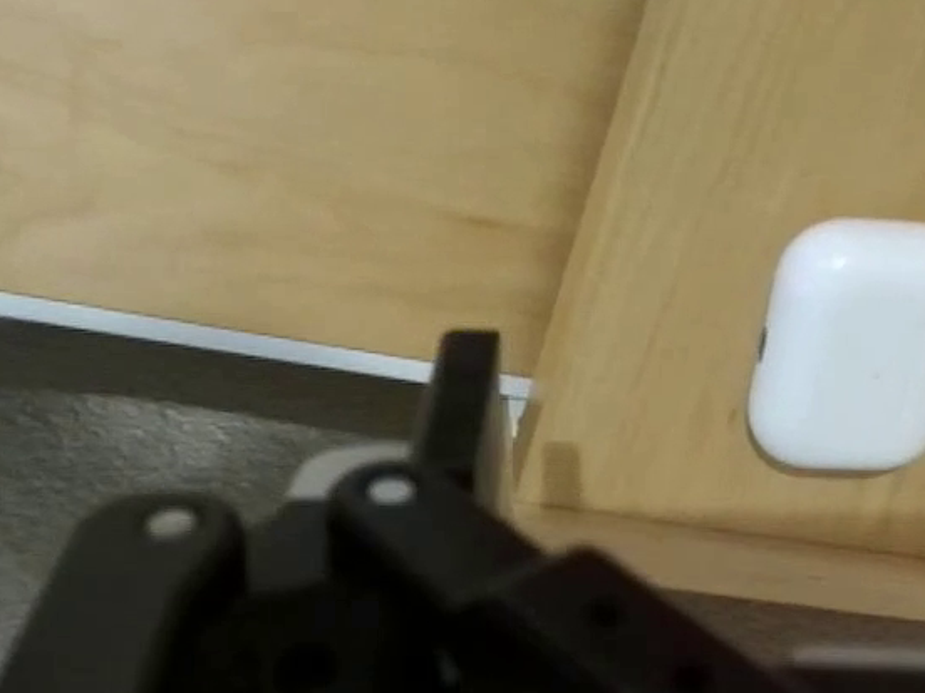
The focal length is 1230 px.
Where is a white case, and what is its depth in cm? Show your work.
Location: (867, 342)
Edge pixels: (835, 474), (892, 219)
Size in the image = sqrt((892 - 835)**2 + (474 - 219)**2) = 261 px
Physical size ~ 5.8 cm
Distance = focal length * physical size / size in the image = 1230 * 5.8 / 261 = 27.3 cm
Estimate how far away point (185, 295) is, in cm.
29.4
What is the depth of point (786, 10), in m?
0.242
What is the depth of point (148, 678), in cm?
8.8
